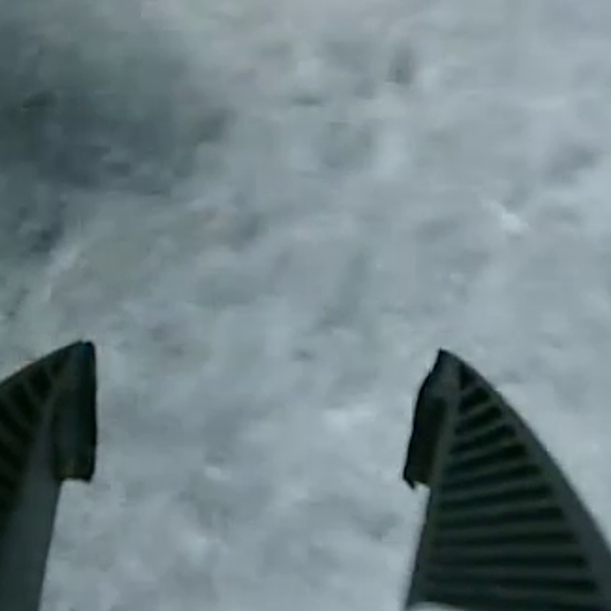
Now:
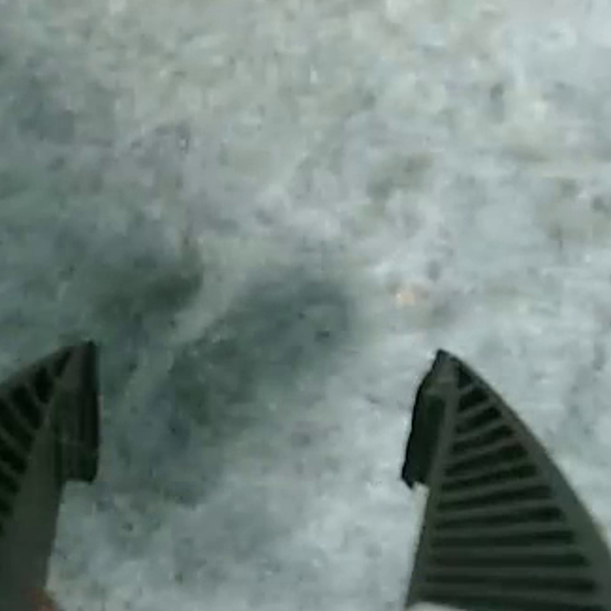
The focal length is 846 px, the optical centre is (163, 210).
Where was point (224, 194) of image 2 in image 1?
[79, 151]
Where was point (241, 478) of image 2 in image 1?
[109, 359]
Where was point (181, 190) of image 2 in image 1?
[49, 153]
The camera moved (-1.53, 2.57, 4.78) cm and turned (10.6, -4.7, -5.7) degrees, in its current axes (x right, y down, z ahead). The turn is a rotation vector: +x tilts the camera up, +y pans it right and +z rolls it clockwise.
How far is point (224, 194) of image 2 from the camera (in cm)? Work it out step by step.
Same point in image 1: (79, 151)
Lens distortion: small
Without the rotation = (79, 151) rotated by (-10.6, 4.7, 5.7) degrees = (147, 303)
Shift in y = 303 - 194 = 109 px
Pixels from centre = 303 - 210 = 93 px
Depth = (focal length * move down - pixels from centre * move ahead) / shift = (846 * 2.57 - 93 * 4.78) / 109 = (2174.22 - 444.54) / 109 = 1729.68 / 109 = 15.9 cm
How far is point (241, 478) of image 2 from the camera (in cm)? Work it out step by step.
Same point in image 1: (109, 359)
Lens distortion: small
Without the rotation = (109, 359) rotated by (-10.6, 4.7, 5.7) degrees = (154, 524)
Shift in x = 154 - 241 = -87 px
Pixels from centre = 154 - 163 = -9 px
Depth = (focal length * move right - pixels from centre * move ahead) / shift = (846 * (-1.53) - (-9) * 4.78) / (-87) = (-1294.38 - (-43.02)) / (-87) = -1251.36 / (-87) = 14.4 cm
